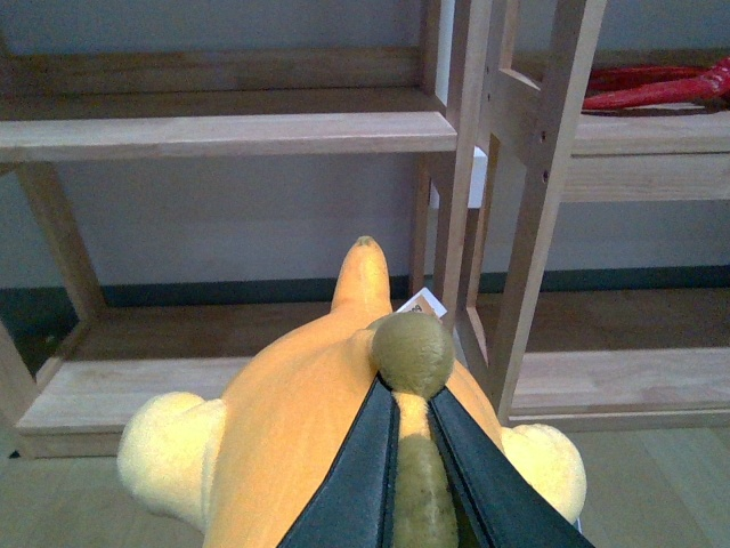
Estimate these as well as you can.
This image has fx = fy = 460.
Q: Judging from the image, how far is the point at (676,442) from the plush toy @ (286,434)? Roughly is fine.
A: 0.87 m
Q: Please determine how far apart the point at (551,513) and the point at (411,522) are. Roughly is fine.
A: 0.02 m
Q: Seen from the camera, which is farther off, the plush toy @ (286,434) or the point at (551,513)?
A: The plush toy @ (286,434)
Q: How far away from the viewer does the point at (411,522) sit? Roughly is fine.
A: 0.07 m
